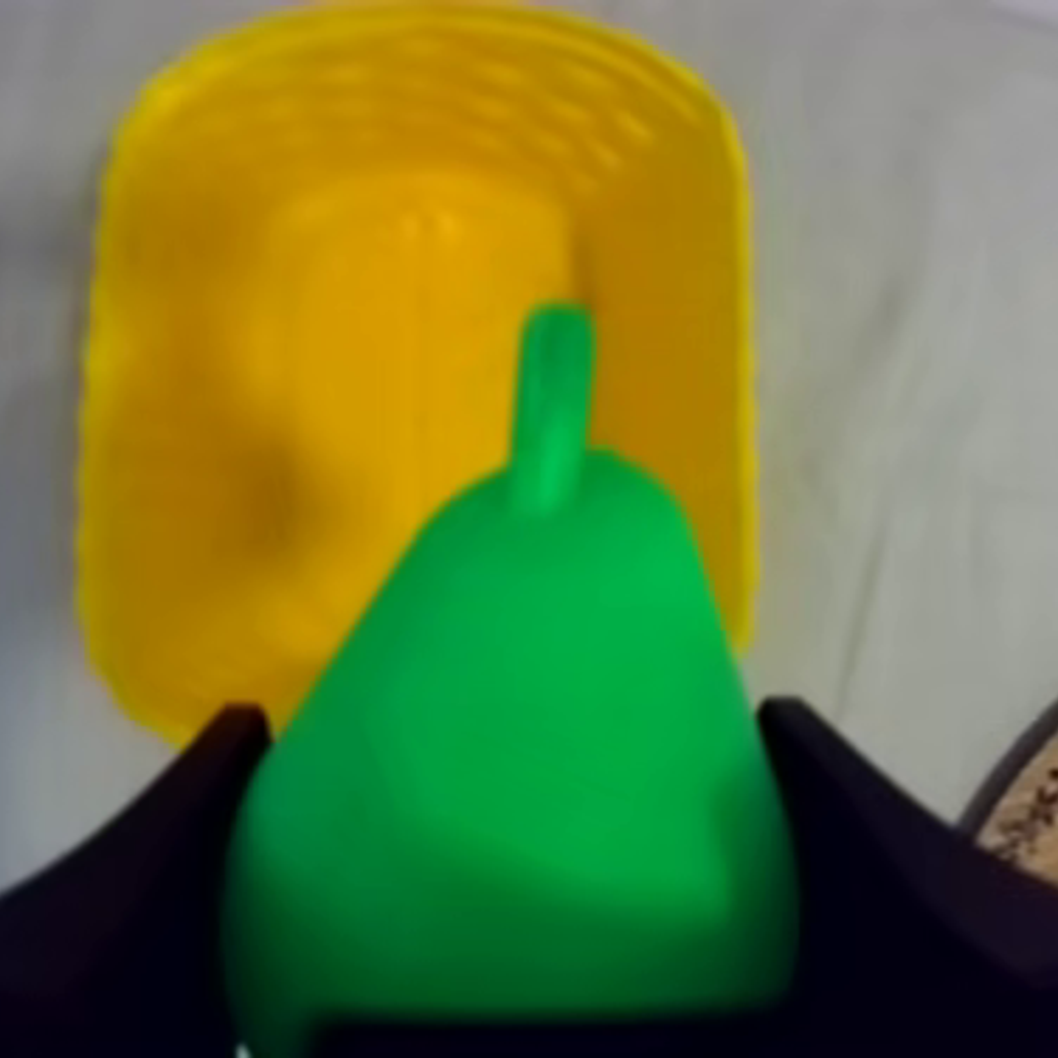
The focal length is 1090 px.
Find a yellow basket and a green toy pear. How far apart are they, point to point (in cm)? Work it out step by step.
Yellow basket: at (412, 167), depth ≈ 38.9 cm
Green toy pear: at (510, 862), depth ≈ 9.9 cm
Difference across the image ≈ 17.1 cm
Depth difference = 38.9 - 9.9 = 29.0 cm
Total distance = sqrt(difference across the image^2 + depth difference^2) = sqrt(17.1^2 + 29.0^2) = 33.7 cm
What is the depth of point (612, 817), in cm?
10.2
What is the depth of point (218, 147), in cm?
32.8
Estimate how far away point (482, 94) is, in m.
0.343
